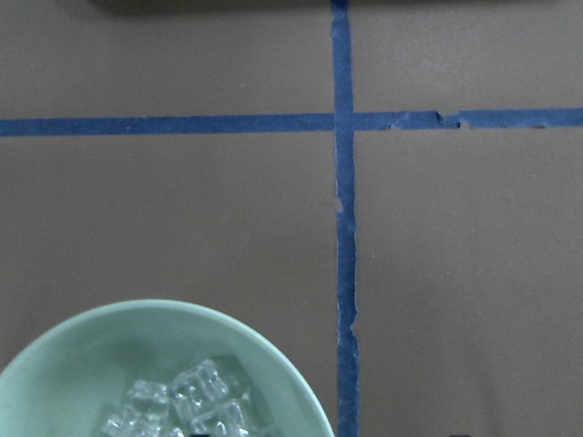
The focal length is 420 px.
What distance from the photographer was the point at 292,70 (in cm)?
22.5

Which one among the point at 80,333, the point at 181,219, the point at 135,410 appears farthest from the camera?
the point at 181,219

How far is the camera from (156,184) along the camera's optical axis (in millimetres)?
218

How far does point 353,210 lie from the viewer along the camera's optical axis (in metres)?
0.210

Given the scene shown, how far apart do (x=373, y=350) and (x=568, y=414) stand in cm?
9.1

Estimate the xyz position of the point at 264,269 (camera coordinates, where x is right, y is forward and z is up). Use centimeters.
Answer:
(-1.4, 20.7, -2.6)

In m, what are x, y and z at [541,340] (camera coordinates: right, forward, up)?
(0.115, 0.195, -0.058)

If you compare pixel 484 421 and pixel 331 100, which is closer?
pixel 484 421

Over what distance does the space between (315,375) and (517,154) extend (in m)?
0.147

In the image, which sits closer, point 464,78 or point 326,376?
point 326,376

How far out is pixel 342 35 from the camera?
0.227m

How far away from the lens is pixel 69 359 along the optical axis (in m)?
0.169

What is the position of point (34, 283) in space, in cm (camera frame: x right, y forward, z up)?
(-13.1, 21.3, -3.4)

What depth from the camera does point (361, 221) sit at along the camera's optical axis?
0.209 m

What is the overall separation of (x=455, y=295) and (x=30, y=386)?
18.5 centimetres

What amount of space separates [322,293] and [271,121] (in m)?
0.092

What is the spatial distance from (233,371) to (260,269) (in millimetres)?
48

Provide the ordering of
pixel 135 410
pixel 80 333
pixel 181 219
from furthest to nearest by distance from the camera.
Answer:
pixel 181 219, pixel 135 410, pixel 80 333

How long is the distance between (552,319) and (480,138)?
9.3 centimetres

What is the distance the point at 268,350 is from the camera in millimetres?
164

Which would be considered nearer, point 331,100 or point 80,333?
point 80,333

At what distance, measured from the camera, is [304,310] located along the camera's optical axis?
203 mm

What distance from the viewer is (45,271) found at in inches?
8.40
